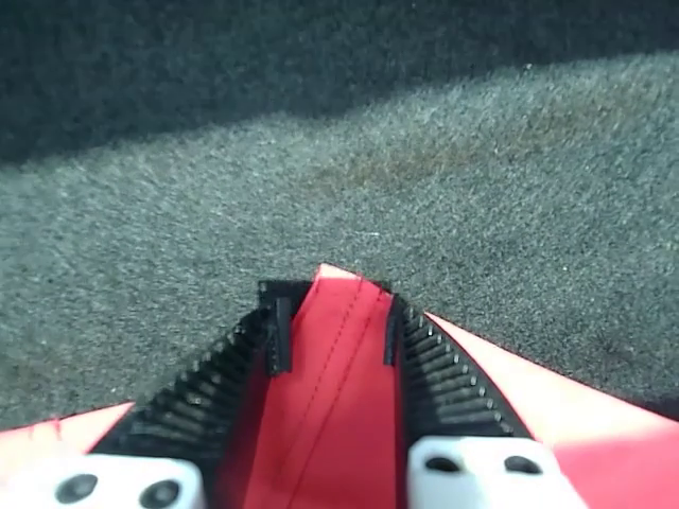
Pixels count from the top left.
**From the camera's point of view, is pixel x=68, y=416 or pixel x=433, y=437 farther away?**
Pixel x=68, y=416 is the farther one.

**How far is pixel x=68, y=416 to pixel x=433, y=437? Measure in centimeters.**
About 11.0 centimeters, straight-line.

**What distance separates pixel x=107, y=168 from the camera? Measure in centimeters.**
Around 12.6 centimeters.

**Is pixel x=40, y=31 more than 8.3 centimeters from where the picture was taken?**
Yes

**does pixel x=481, y=159 exceed 20 centimeters in distance from the camera**
No

**Pixel x=437, y=181 to pixel x=40, y=31, how far? Measure in centimeters.**
It comes to 10.9 centimeters.

**Let me know the depth of pixel x=437, y=181. Measure in centimeters.**
Approximately 13.2 centimeters.

